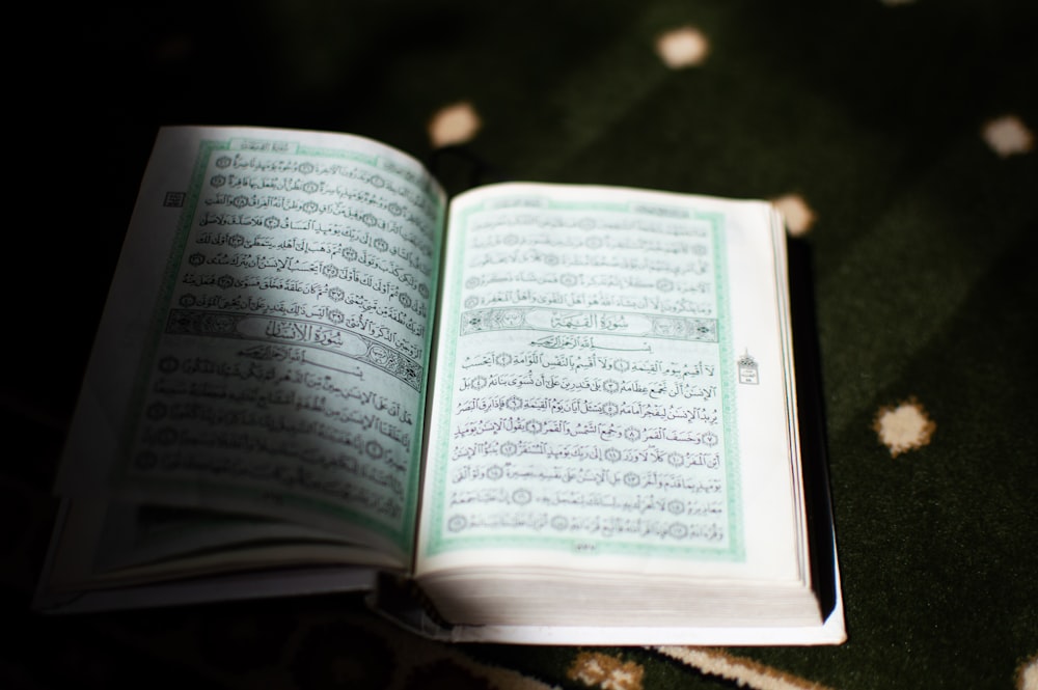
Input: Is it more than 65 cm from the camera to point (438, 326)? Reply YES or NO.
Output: NO.
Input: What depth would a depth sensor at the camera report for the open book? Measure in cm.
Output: 38.1 cm.
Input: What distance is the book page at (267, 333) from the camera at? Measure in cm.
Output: 37.1 cm.
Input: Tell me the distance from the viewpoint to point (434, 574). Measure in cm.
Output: 35.4 cm.
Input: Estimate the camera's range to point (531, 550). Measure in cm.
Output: 35.2 cm.
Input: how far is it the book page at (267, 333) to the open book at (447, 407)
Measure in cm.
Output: 7.2 cm.
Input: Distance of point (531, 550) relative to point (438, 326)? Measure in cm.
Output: 10.0 cm.
